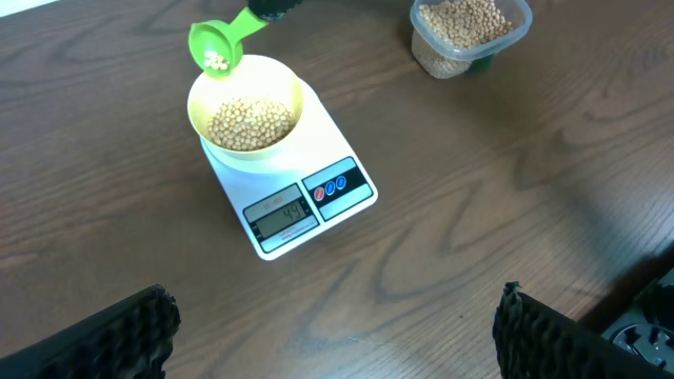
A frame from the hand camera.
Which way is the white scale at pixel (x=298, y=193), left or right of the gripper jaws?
left
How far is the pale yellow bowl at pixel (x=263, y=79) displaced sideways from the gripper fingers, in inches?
3.4 inches to the left
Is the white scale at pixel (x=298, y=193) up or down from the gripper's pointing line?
down
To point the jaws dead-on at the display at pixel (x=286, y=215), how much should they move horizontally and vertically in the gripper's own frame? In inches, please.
2.3 inches to the left; 4.6 inches down
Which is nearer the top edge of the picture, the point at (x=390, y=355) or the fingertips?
the fingertips
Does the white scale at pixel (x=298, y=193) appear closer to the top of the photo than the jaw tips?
yes
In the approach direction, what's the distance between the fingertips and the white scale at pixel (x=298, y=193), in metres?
0.270 metres
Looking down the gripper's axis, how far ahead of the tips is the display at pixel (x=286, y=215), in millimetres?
253 millimetres
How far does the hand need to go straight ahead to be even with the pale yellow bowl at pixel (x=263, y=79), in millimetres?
329 millimetres
